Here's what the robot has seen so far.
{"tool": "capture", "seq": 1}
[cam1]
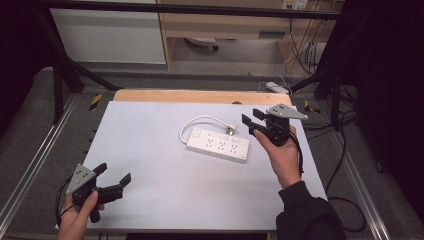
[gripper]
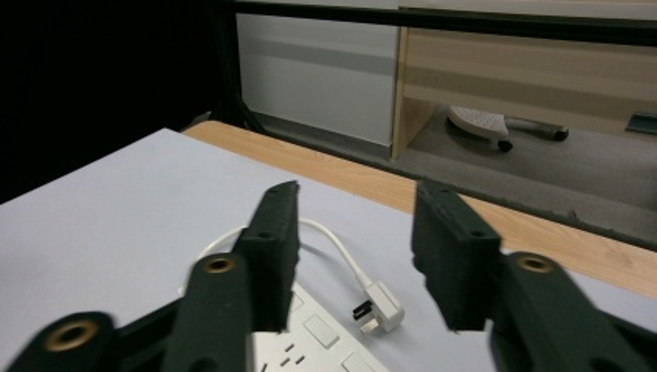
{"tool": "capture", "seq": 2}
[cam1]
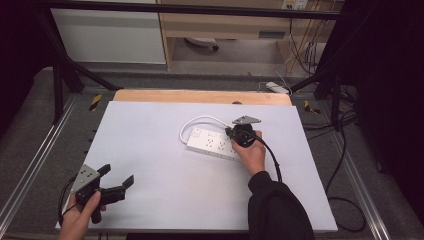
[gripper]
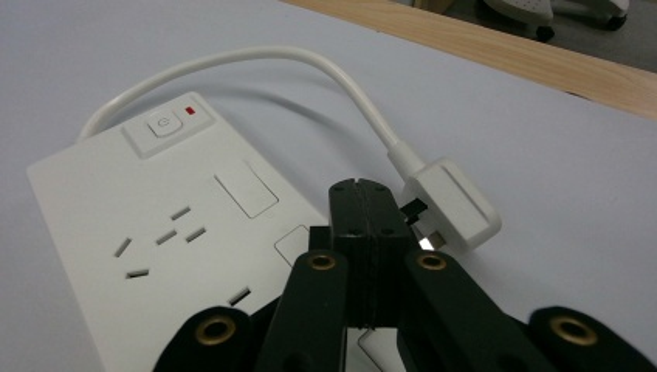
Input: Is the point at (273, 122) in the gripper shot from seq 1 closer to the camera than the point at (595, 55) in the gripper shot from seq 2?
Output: No
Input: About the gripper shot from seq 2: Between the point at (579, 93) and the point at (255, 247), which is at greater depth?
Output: The point at (579, 93)
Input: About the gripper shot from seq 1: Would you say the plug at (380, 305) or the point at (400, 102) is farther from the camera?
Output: The point at (400, 102)
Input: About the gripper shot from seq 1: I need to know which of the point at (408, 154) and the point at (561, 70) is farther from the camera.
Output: The point at (408, 154)
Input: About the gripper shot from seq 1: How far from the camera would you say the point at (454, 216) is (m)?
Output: 0.08 m
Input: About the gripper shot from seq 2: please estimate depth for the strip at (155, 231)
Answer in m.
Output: 0.13 m
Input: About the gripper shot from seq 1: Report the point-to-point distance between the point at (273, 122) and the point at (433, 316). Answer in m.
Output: 1.76 m
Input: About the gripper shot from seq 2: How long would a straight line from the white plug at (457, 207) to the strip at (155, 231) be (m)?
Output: 0.11 m
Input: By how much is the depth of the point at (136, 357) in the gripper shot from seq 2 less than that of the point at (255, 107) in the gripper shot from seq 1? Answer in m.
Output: 1.87 m
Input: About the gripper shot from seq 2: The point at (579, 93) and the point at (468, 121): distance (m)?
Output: 0.12 m
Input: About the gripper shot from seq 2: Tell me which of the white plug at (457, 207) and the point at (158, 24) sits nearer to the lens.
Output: The white plug at (457, 207)
